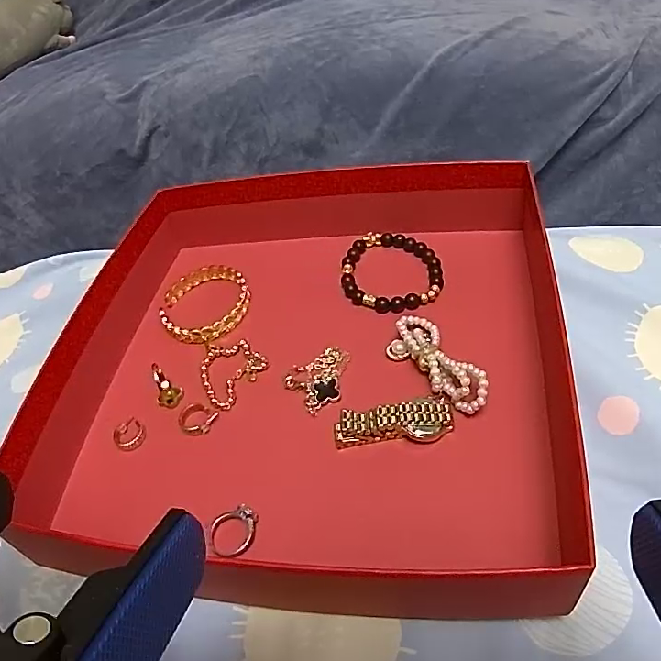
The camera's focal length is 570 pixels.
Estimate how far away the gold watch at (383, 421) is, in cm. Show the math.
Actual span ≈ 5.2 cm
Edge pixels: (334, 424), (453, 419)
Apparent span = √((453 - 334)² + (424 - 419)²) = 119 px
Distance = focal length × actual span / apparent span = 570 × 5.2 / 119 = 24.9 cm
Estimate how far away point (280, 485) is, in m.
0.236
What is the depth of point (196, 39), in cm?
80.3
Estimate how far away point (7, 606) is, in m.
0.190
